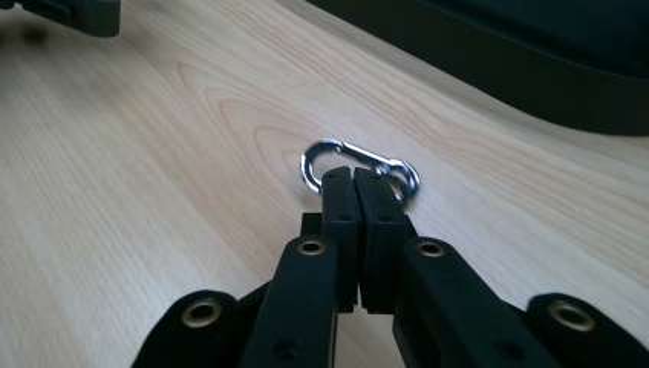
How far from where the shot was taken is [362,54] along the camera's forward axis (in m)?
0.19

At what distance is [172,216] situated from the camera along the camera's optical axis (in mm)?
141

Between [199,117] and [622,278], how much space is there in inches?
7.44

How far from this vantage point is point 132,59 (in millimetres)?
202

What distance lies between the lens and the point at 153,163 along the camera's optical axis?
0.517 ft

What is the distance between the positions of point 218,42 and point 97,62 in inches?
3.00

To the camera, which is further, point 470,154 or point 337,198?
point 470,154

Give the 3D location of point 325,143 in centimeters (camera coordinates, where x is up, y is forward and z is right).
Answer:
(1.8, 15.1, 0.1)

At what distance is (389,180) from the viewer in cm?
14.2

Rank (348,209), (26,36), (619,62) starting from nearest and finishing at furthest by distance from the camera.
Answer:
1. (348,209)
2. (619,62)
3. (26,36)

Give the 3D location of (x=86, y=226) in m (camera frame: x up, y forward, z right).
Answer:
(-0.018, 0.142, -0.102)

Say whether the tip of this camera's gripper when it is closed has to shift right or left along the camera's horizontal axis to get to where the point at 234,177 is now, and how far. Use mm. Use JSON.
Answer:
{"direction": "left", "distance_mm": 49}

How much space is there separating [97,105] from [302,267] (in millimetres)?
180

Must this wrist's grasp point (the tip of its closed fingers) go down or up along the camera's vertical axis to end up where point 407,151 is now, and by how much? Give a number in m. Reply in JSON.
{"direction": "up", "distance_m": 0.021}

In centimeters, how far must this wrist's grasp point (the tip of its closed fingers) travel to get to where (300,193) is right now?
3.5

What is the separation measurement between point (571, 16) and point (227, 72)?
0.20m

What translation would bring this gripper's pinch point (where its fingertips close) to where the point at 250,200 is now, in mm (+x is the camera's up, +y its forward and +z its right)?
(0, 30, -40)

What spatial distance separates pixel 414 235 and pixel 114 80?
19.8 centimetres

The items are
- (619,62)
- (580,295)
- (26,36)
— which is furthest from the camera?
(26,36)

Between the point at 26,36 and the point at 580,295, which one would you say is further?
the point at 26,36

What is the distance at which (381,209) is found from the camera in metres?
0.08

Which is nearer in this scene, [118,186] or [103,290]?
[103,290]

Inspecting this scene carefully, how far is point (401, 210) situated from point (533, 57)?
10.5 cm

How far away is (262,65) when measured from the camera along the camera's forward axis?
188mm

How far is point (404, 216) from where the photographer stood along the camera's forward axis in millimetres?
77

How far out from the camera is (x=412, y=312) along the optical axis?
0.228 feet

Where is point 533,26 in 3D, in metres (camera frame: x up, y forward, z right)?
(0.087, 0.184, 0.117)
